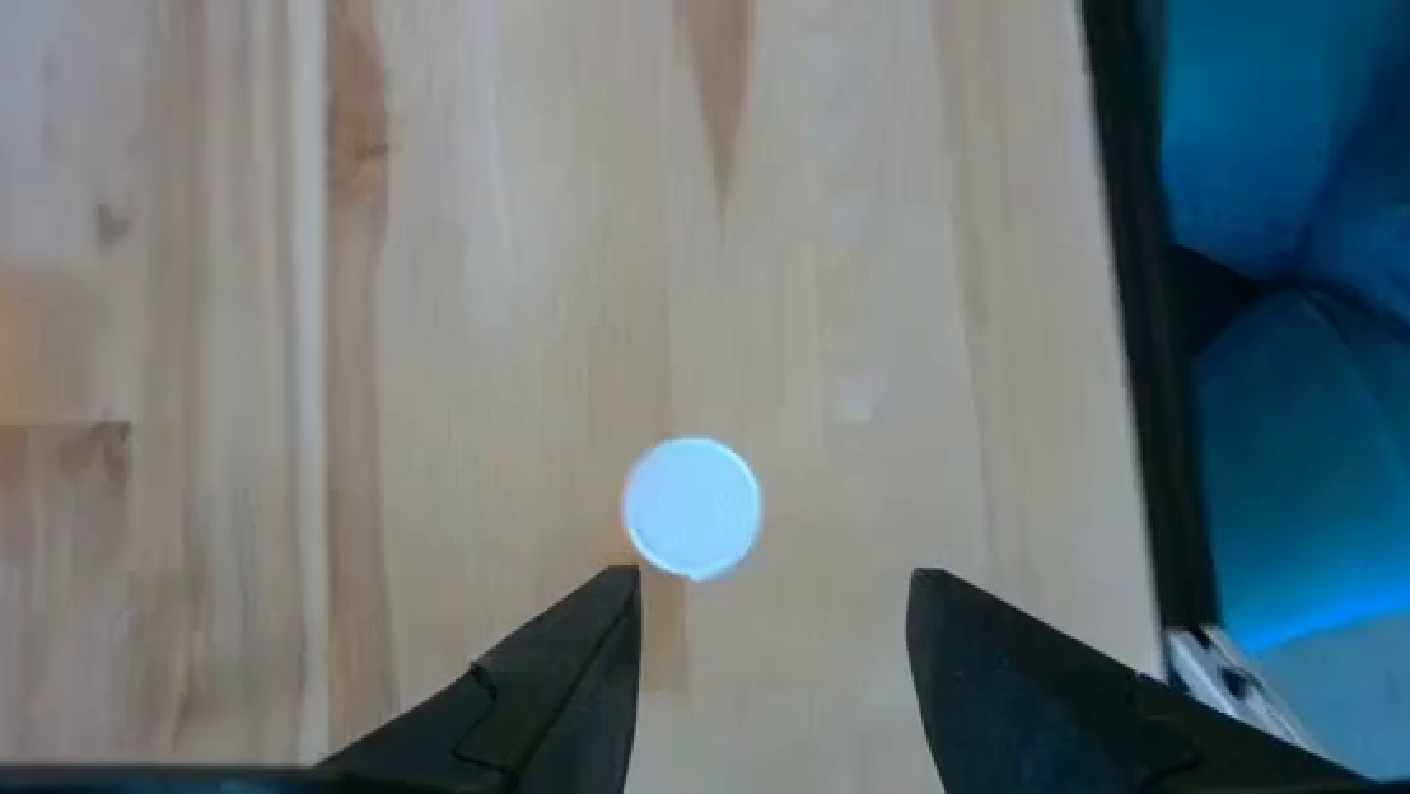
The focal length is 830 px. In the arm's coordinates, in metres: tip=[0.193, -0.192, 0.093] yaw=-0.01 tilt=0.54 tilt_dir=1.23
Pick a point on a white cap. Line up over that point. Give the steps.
White cap: pixel (691, 505)
Going straight down, the gripper lands at: (672, 602)
Error right in the picture ≈ -0.005 m, after correcting for the viewing angle (in raw pixels, the point is right of the landing spot)
Error up in the picture ≈ 0.020 m
Picture right, in the arm's axes = (cos(yaw), sin(yaw)) = (cos(-0.01), sin(-0.01)) = (1.000, -0.010)
Picture up, in the arm's axes = (-sin(yaw), cos(yaw)) = (0.010, 1.000)
Move = error right * picture right + error up * picture up = -0.005 * (1.000, -0.010) + 0.020 * (0.010, 1.000) = (-0.005, 0.020) m
New position = tip + move = (0.193, -0.192) + (-0.005, 0.020) = (0.188, -0.172) m
Distance to move = sqrt((-0.005)^2 + 0.020^2) = 0.021 m
Lined up before the move (within 0.02 m)? 0.021 >= 0.02, so no
